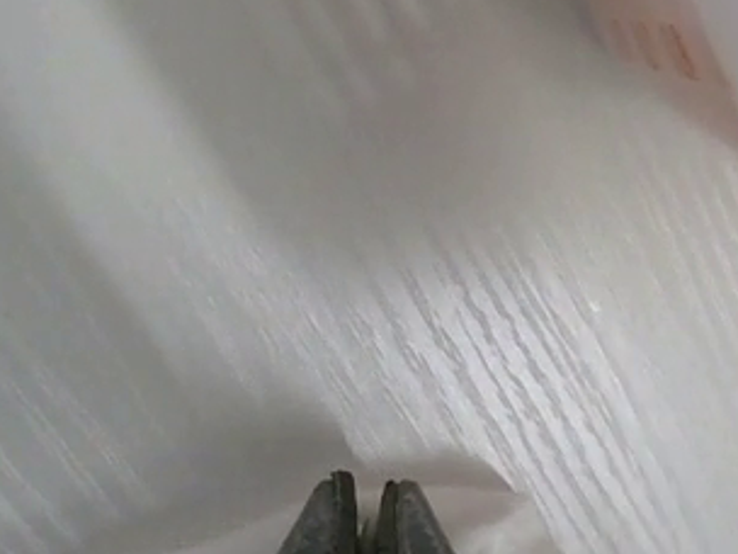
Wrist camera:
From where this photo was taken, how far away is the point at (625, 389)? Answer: 6.7 in.
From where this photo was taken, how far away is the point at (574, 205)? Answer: 6.5 in.
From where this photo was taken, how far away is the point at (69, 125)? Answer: 5.8 in.
